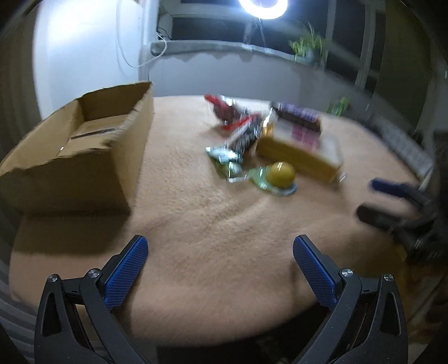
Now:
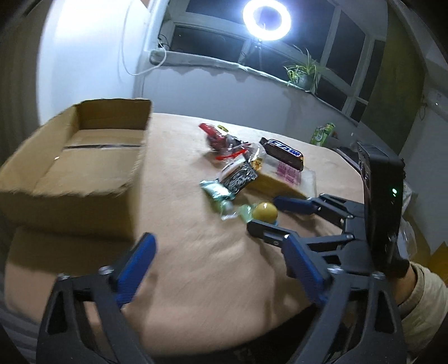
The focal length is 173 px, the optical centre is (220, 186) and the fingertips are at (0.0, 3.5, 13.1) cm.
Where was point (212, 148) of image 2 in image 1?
[220, 120]
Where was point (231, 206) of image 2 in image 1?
[240, 169]
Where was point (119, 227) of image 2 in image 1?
[113, 197]
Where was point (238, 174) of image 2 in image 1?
[245, 135]
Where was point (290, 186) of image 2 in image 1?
[309, 150]
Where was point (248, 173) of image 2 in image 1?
[255, 131]
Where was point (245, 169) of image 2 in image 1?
[252, 128]
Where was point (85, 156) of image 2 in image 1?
[88, 142]
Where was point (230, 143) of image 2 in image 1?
[239, 113]
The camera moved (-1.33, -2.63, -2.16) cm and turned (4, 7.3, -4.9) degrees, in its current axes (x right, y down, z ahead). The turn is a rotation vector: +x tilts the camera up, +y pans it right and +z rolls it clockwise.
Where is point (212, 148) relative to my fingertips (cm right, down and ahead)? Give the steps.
Same point in image 1: (220, 120)
Lens distortion: too large to triangulate
Depth ~ 28.4 cm
Right of the camera ~ -1.4 cm
Down from the camera ~ -6.5 cm
From the fingertips = (right, down, depth) - fingertips = (-1.4, -6.5, 28.4) - (0.0, 3.5, 13.1) = (-1.4, -10.0, 15.3) cm
Is that point where the fingertips would close? no
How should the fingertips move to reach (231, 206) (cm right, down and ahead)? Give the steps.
Same point in image 1: (240, 169)
Lens distortion: small
Corrected for the turn = (240, 169) rotated by (-4, -7.3, 4.9) degrees = (219, 182)
Parallax in y = 182 - 206 = -24 px
Pixels from centre = 182 - 186 = -4 px
Depth = (focal length * move down - pixels from centre * move ahead) / parallax = (173 * (-2.63) - (-4) * (-2.16)) / (-24) = (-454.99 - 8.64) / (-24) = -463.63 / (-24) = 19.3 cm
Right of the camera = (x - centre x) * depth / focal length = (231 - 220) * 19.3 / 173 = 1.2 cm
Down from the camera = (y - centre y) * depth / focal length = (206 - 186) * 19.3 / 173 = 2.2 cm
From the fingertips = (right, down, depth) - fingertips = (1.2, 2.2, 19.3) - (0.0, 3.5, 13.1) = (1.2, -1.3, 6.2) cm
Is that point where the fingertips would close? no
